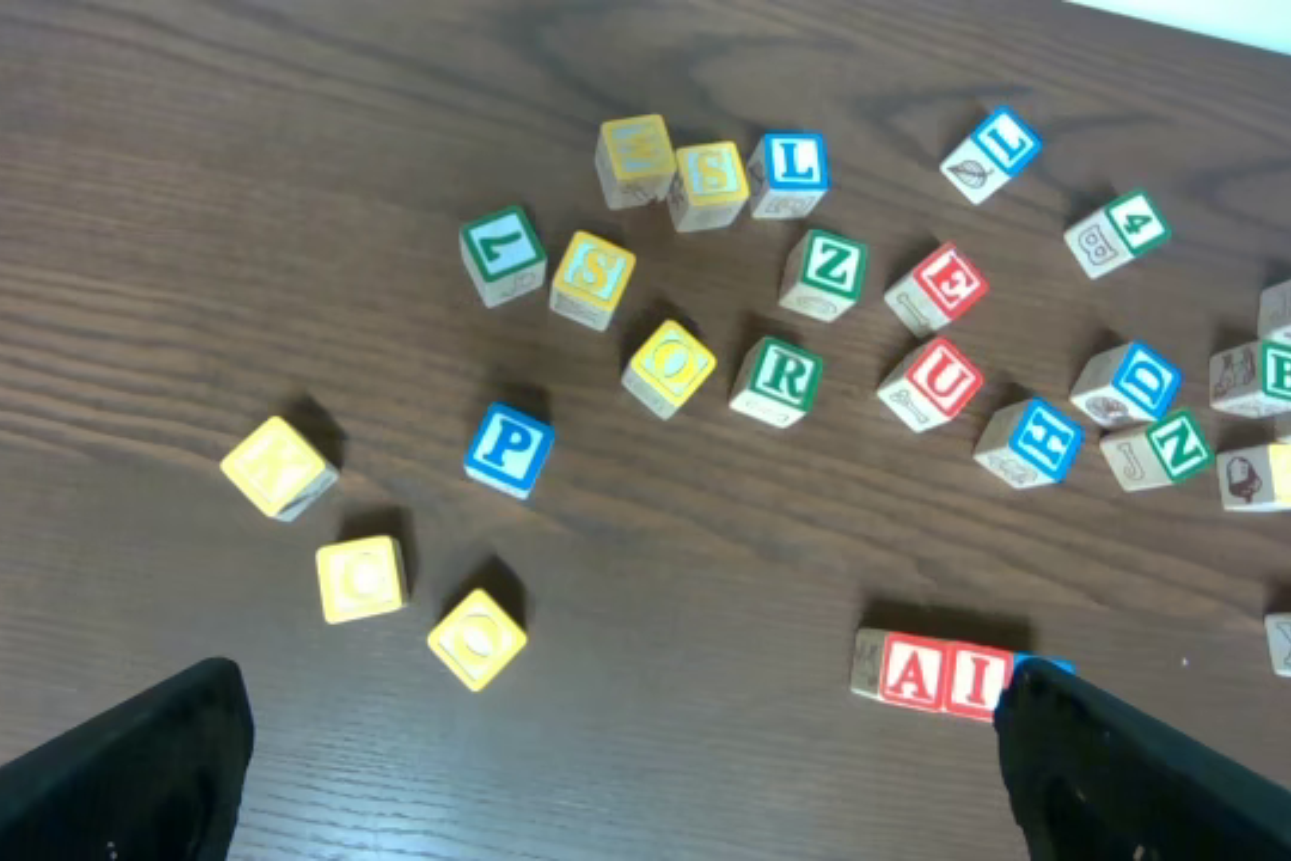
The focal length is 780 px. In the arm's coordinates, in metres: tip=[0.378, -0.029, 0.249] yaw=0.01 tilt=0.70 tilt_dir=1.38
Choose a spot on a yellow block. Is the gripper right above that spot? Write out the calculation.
Yellow block: pixel (476, 642)
Spot straight below the gripper: (523, 637)
Gap right in the image ≈ -0.018 m
Gap up in the image ≈ -0.002 m
Image right, in the arm's axes = (cos(yaw), sin(yaw)) = (cos(0.01), sin(0.01)) = (1.000, 0.010)
Image up, in the arm's axes = (-sin(yaw), cos(yaw)) = (-0.010, 1.000)
Move = gap right × image right + gap up × image up = -0.018 × (1.000, 0.010) + (-0.002) × (-0.010, 1.000) = (-0.018, -0.002) m
Goal = tip + move = (0.378, -0.029) + (-0.018, -0.002) = (0.360, -0.031) m
Length of the move = √((-0.018)² + (-0.002)²) = 0.018 m
Lined up (within 0.02 m)? 0.018 < 0.02, so yes
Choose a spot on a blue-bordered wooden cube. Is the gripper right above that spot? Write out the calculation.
Blue-bordered wooden cube: pixel (512, 441)
Spot straight below the gripper: (523, 637)
Gap right in the image ≈ -0.007 m
Gap up in the image ≈ 0.081 m
Image right, in the arm's axes = (cos(yaw), sin(yaw)) = (cos(0.01), sin(0.01)) = (1.000, 0.010)
Image up, in the arm's axes = (-sin(yaw), cos(yaw)) = (-0.010, 1.000)
Move = gap right × image right + gap up × image up = -0.007 × (1.000, 0.010) + 0.081 × (-0.010, 1.000) = (-0.008, 0.081) m
Goal = tip + move = (0.378, -0.029) + (-0.008, 0.081) = (0.370, 0.052) m
Length of the move = √((-0.008)² + 0.081²) = 0.081 m
Lined up (within 0.02 m)? 0.081 ≥ 0.02, so no
